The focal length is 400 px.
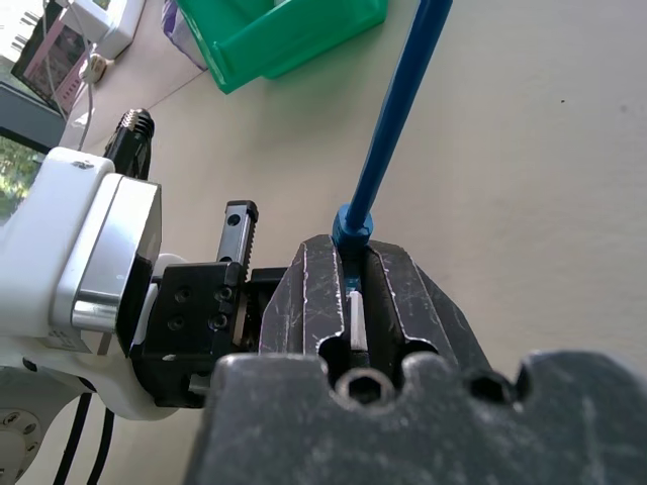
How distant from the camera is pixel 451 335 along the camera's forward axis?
6.5 centimetres

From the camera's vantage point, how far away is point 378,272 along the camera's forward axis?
80 millimetres

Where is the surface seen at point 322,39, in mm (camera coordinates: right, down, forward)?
(3, -114, 224)

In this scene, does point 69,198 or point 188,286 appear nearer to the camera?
point 69,198

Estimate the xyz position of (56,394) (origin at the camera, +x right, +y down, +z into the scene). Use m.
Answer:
(-0.112, 0.065, 0.169)

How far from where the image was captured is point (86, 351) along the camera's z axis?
0.328 ft

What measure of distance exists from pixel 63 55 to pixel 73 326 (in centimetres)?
79.7

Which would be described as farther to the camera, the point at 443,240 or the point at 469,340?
the point at 443,240

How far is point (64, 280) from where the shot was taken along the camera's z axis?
8.8 centimetres

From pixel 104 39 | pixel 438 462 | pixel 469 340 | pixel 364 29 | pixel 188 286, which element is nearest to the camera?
pixel 438 462

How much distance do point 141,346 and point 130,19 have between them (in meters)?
0.571

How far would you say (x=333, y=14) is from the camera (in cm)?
20.7

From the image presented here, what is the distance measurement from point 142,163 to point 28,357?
2.57 inches

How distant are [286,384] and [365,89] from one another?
0.656 ft

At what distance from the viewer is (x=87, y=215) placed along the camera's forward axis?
3.82 inches

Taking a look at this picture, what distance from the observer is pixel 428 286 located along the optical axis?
76 mm

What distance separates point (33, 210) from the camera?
0.093m

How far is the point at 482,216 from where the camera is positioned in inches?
5.85

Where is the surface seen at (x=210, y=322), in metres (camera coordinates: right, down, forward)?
(-0.036, 0.028, 0.135)

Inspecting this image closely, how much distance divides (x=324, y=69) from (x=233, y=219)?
13.5 cm

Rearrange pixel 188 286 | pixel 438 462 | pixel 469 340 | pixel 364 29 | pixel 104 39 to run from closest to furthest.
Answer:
1. pixel 438 462
2. pixel 469 340
3. pixel 188 286
4. pixel 364 29
5. pixel 104 39

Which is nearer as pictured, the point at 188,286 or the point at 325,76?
the point at 188,286

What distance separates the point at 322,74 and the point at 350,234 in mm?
191
